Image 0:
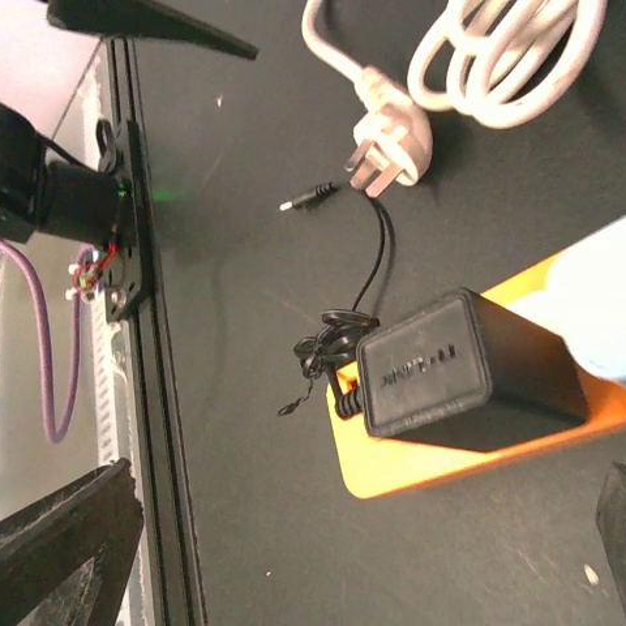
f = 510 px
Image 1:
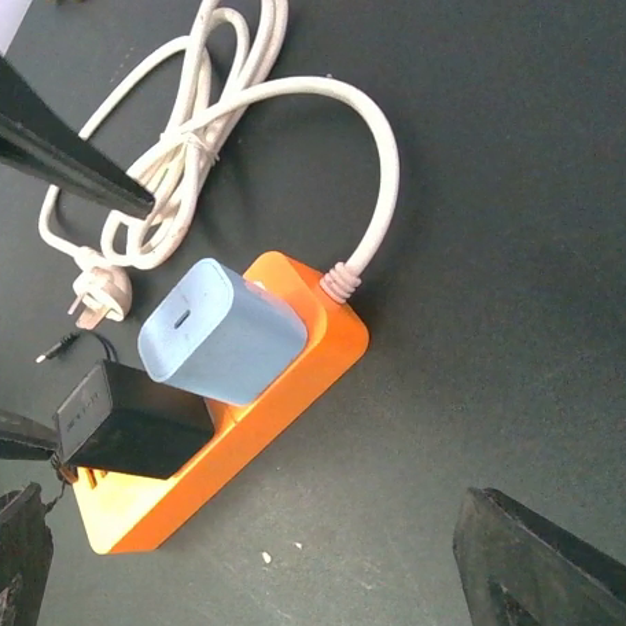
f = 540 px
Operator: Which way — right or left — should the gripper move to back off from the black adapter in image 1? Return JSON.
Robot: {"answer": "right"}
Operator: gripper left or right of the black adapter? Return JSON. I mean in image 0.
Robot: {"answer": "left"}
